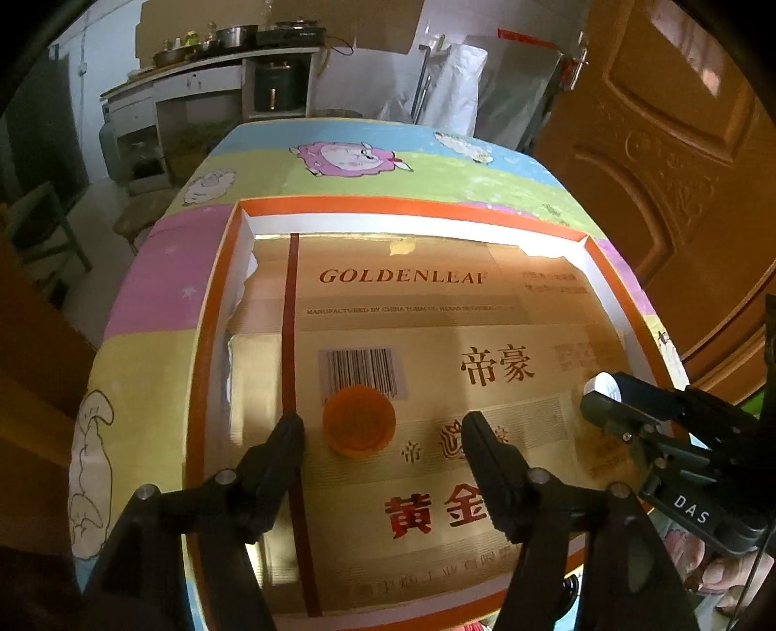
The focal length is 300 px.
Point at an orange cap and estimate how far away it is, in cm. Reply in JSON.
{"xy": [359, 417], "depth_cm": 11.7}
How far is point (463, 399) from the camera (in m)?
0.14
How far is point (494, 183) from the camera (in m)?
0.31
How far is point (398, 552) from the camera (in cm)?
10.3
